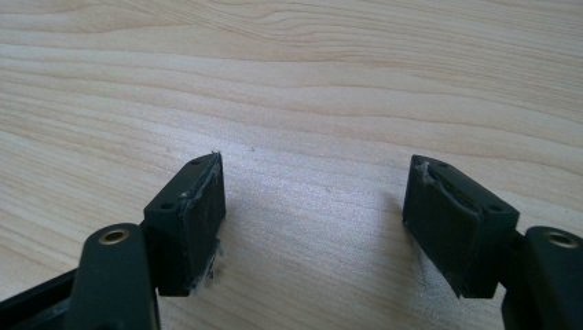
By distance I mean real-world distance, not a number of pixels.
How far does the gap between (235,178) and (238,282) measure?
0.120ft

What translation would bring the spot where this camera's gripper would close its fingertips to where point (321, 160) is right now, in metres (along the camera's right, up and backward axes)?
(0.003, 0.008, -0.002)

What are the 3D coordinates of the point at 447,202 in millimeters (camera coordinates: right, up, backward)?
(37, -9, -71)

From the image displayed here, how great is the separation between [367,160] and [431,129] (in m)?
0.03

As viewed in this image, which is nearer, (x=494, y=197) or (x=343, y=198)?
(x=494, y=197)

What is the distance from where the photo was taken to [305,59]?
14.0 centimetres

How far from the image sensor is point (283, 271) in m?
0.10

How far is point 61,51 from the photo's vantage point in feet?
0.47

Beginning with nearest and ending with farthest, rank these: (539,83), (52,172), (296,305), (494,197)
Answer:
(494,197) → (296,305) → (52,172) → (539,83)

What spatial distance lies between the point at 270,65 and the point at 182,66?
41 mm

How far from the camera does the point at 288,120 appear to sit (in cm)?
12.3

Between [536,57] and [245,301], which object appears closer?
[245,301]

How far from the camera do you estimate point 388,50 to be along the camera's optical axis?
0.14 meters

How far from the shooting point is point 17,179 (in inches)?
4.30

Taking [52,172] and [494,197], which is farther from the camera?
[52,172]

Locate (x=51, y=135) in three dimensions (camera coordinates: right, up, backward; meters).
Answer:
(-0.096, 0.012, -0.119)

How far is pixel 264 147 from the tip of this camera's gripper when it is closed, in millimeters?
24

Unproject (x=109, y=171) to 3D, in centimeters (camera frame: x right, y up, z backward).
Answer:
(-6.8, -0.2, -11.1)

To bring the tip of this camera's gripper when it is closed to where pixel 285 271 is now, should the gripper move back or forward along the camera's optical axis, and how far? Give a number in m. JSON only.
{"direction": "back", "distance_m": 0.018}

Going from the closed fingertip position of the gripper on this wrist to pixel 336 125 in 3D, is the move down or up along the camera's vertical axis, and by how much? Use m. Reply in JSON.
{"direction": "up", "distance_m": 0.022}

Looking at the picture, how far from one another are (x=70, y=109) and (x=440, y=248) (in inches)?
5.79

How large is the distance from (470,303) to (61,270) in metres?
0.13

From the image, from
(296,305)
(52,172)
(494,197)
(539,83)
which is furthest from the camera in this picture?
(539,83)

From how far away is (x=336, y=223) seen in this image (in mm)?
102

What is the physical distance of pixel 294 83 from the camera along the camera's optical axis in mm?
133

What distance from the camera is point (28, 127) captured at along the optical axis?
121 millimetres
